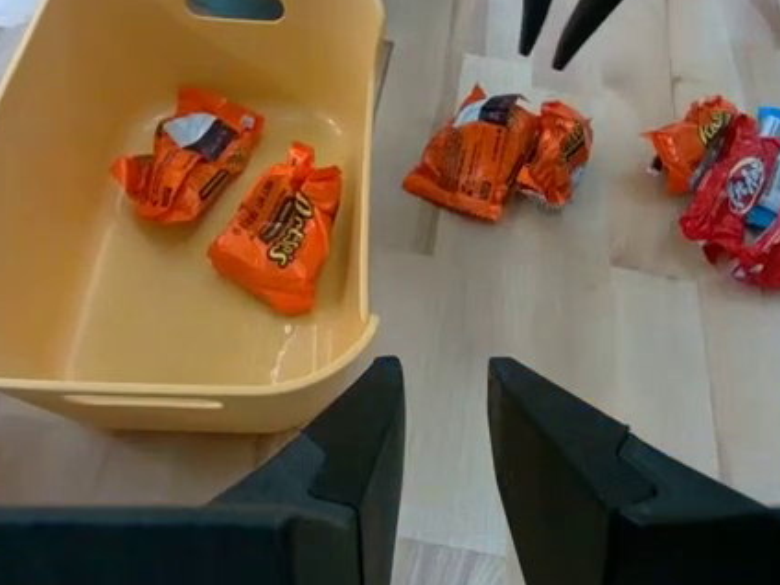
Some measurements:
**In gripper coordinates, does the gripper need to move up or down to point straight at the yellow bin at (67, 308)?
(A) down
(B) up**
A

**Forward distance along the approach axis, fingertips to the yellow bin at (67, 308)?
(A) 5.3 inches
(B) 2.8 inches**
A

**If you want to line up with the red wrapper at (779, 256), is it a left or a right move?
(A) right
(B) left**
A

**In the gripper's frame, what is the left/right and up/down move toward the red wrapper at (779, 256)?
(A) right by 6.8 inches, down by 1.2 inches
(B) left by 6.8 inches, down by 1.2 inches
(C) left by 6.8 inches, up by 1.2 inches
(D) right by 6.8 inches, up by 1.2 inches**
A

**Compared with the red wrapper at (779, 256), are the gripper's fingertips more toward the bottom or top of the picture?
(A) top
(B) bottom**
B

